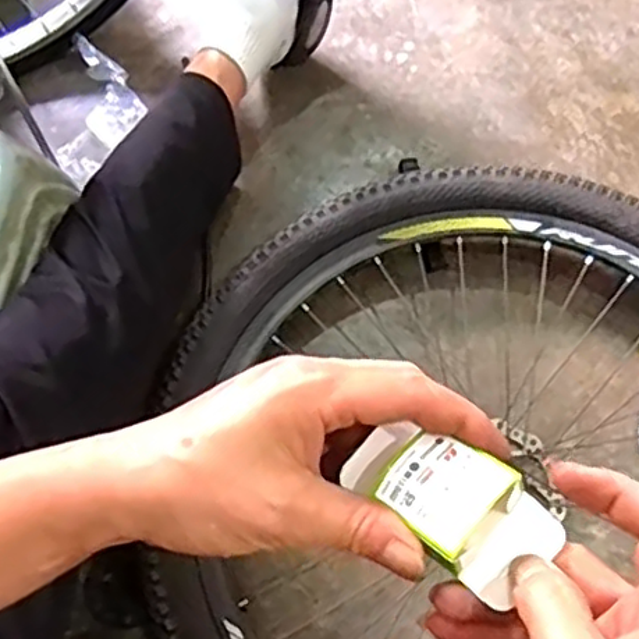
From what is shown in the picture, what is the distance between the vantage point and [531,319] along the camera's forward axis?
862 mm

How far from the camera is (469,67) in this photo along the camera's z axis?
993mm

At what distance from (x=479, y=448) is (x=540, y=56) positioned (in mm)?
797

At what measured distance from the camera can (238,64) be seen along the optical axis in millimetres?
880

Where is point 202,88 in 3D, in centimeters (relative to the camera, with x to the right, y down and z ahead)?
(-11.5, -22.8, 82.2)

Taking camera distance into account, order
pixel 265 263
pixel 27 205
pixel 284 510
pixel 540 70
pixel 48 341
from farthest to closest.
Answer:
pixel 540 70
pixel 265 263
pixel 27 205
pixel 48 341
pixel 284 510

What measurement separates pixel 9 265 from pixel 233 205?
0.297 meters

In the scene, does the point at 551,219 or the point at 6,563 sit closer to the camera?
the point at 6,563

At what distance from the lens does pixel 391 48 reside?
1.005m

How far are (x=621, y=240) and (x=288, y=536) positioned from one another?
629 mm

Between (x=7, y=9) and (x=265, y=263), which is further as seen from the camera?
(x=7, y=9)

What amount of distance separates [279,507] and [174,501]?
3.9cm

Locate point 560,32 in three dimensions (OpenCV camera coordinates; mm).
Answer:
(295, -349, 1009)

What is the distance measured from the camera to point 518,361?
2.761ft

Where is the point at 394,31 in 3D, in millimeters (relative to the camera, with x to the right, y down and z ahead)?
(93, -352, 1017)

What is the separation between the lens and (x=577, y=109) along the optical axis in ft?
3.181

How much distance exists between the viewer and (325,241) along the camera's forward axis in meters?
0.830

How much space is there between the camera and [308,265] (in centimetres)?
82.9

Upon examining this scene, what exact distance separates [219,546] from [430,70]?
0.807 meters

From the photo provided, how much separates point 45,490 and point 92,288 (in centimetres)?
39.2

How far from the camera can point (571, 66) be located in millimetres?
993

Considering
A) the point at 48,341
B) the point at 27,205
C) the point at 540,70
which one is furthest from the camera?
the point at 540,70

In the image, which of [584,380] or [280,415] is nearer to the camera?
[280,415]
